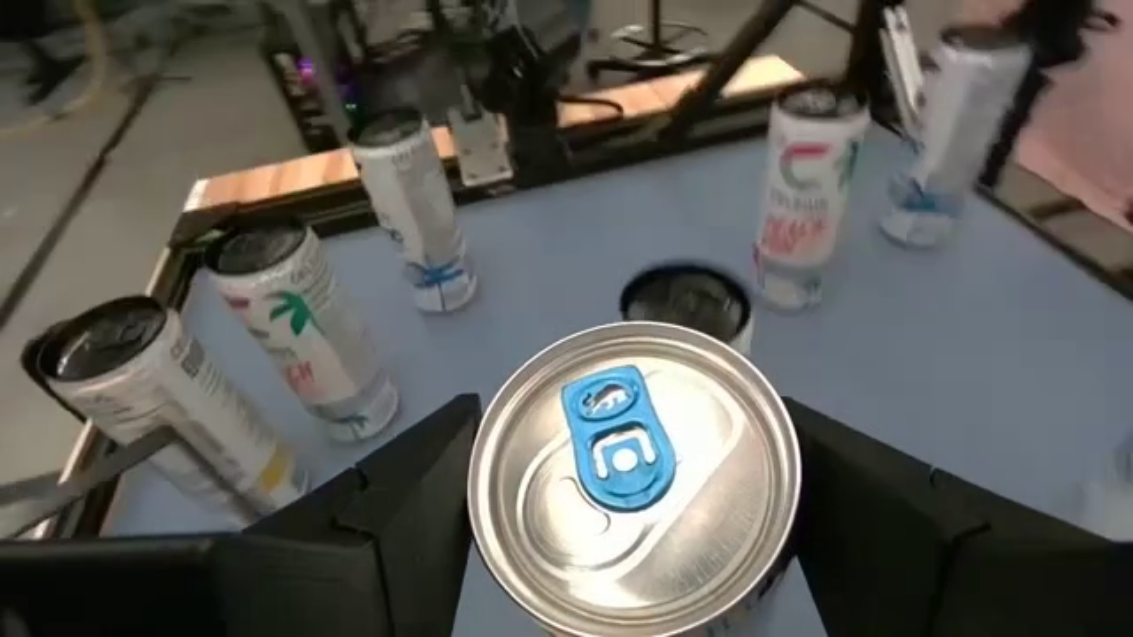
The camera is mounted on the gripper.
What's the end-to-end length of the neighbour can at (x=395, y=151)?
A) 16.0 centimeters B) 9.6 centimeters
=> A
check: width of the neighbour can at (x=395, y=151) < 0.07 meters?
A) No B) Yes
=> B
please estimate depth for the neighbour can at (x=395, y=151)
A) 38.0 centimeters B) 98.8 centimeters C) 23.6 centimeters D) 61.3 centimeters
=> A
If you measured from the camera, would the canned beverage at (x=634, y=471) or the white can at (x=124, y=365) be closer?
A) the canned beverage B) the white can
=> A
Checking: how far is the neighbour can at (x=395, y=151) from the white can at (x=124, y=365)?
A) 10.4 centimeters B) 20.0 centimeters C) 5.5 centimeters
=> B
